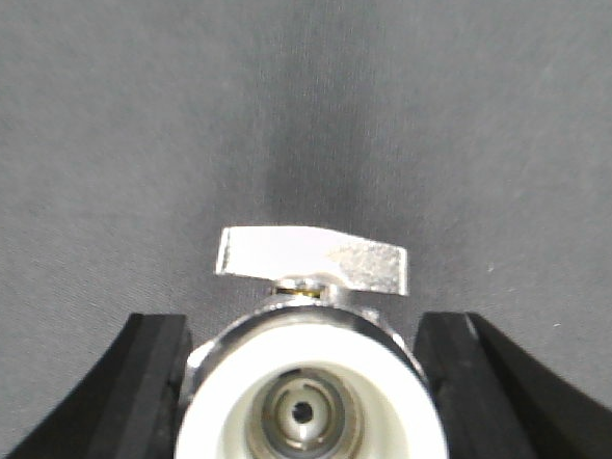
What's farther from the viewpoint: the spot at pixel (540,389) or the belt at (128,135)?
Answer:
the belt at (128,135)
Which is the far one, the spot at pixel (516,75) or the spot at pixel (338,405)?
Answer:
the spot at pixel (516,75)
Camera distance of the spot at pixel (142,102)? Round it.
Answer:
32 cm
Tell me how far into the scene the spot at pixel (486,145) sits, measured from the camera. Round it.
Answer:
32 cm
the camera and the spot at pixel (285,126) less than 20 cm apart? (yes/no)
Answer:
no
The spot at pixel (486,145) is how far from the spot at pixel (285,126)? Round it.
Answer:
13 cm
